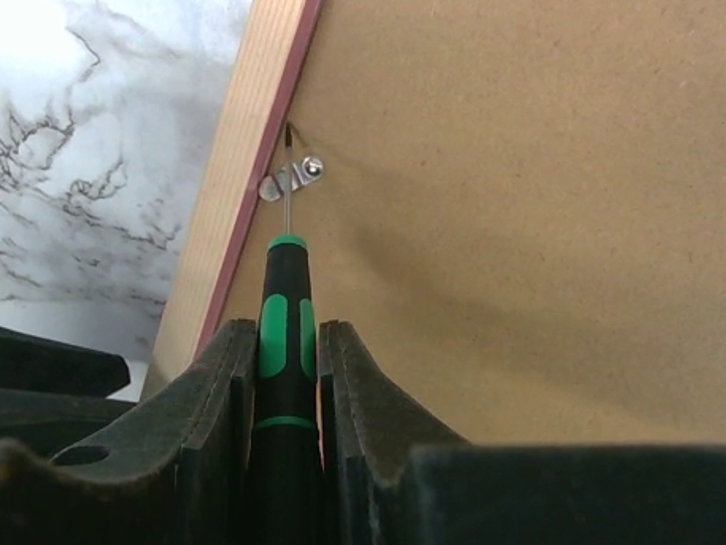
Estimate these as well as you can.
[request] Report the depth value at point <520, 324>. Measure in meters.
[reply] 0.182
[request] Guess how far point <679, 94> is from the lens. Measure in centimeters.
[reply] 15.6
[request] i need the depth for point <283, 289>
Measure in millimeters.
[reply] 135
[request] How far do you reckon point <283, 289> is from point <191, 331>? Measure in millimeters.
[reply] 81
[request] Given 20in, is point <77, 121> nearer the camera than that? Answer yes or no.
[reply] Yes
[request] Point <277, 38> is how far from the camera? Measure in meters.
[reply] 0.170
